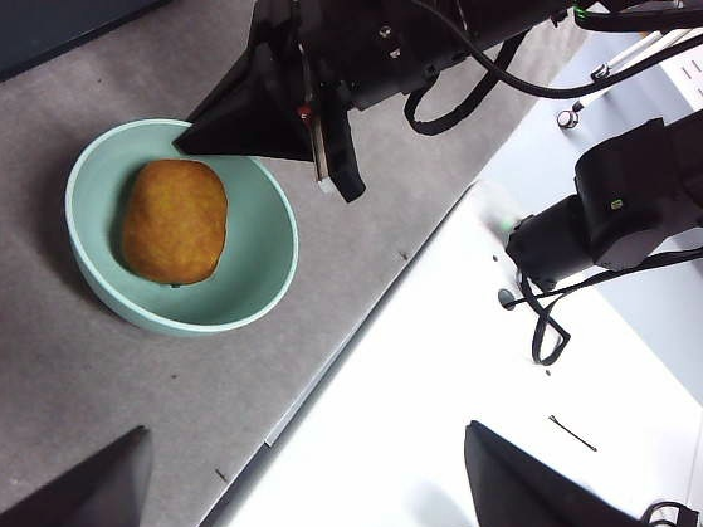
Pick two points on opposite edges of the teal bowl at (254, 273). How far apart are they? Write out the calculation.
Physical span ~ 11.9 cm
Edges: (70, 175), (286, 291)
Apparent span = sqrt((286 - 70)**2 + (291 - 175)**2) = 245 px
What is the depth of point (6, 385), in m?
0.27
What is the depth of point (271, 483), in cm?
32.5
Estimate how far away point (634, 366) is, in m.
0.55
